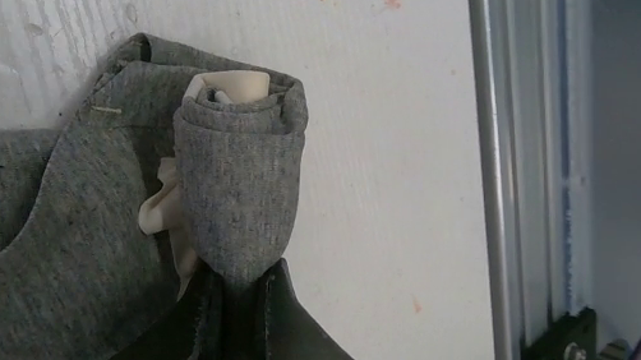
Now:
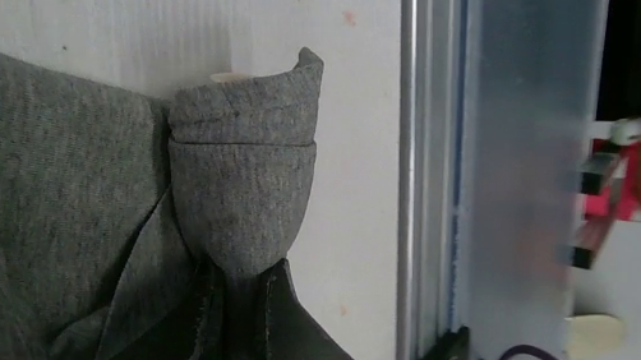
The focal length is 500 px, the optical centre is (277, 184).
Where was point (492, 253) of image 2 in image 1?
[628, 220]
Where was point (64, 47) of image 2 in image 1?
[60, 114]
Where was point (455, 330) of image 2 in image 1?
[574, 313]
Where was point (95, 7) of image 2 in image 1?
[84, 69]
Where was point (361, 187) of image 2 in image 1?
[429, 178]
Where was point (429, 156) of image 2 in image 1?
[520, 129]
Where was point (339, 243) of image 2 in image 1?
[404, 241]
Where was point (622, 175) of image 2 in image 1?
out of view
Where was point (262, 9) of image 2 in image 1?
[275, 21]
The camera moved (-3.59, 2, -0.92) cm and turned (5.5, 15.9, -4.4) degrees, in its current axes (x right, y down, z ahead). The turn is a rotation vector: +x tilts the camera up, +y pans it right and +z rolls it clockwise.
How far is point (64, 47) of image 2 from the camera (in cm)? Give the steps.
In image 1: (60, 114)
Lens distortion: small
With the camera's turn undone = (60, 114) rotated by (-5.5, -15.9, 4.4) degrees = (-123, 129)
Parallax in x = -123 - 64 = -187 px
Pixels from centre = -123 - 277 = -400 px
Depth = (focal length × move right - pixels from centre × move ahead) / parallax = (500 × (-3.59) - (-400) × (-0.92)) / (-187) = (-1795 - 368) / (-187) = -2163 / (-187) = 11.6 cm
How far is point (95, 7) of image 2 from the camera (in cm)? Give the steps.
In image 1: (84, 69)
Lens distortion: small
With the camera's turn undone = (84, 69) rotated by (-5.5, -15.9, 4.4) degrees = (-84, 82)
Parallax in x = -84 - 95 = -179 px
Pixels from centre = -84 - 277 = -361 px
Depth = (focal length × move right - pixels from centre × move ahead) / parallax = (500 × (-3.59) - (-361) × (-0.92)) / (-179) = (-1795 - 332.12) / (-179) = -2127.12 / (-179) = 11.9 cm
